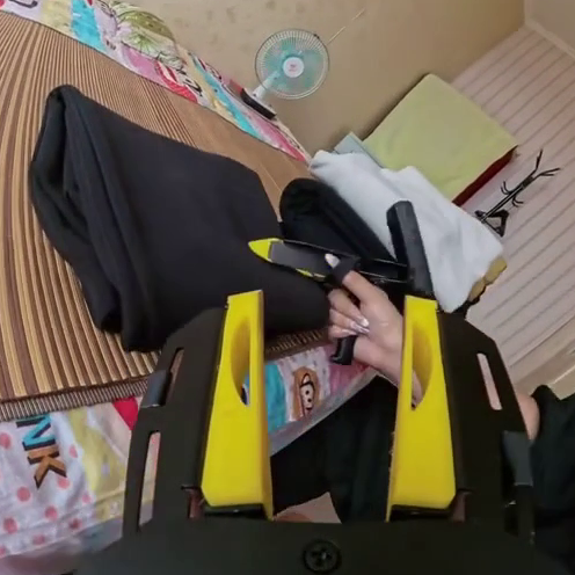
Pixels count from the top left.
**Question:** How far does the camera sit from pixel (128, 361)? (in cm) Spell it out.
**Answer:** twenty-seven centimetres

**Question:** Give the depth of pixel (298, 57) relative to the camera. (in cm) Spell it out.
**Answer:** one hundred fifty-one centimetres

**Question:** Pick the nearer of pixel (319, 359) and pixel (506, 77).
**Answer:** pixel (319, 359)

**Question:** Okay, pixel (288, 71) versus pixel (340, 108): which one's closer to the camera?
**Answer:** pixel (288, 71)

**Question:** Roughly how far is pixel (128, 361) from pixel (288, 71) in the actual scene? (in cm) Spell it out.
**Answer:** one hundred seventy-nine centimetres

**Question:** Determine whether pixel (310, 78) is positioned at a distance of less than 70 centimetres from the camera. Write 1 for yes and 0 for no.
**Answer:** 0

